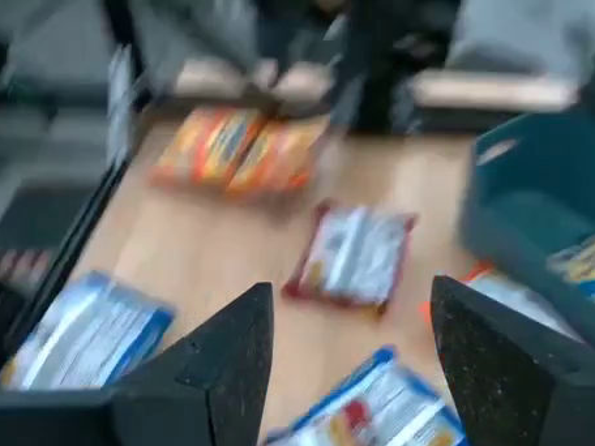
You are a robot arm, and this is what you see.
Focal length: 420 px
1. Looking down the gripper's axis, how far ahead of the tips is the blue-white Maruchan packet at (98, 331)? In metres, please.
0.218
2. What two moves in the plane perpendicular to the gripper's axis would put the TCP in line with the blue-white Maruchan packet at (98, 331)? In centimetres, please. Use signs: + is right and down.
(-19.6, 15.7)
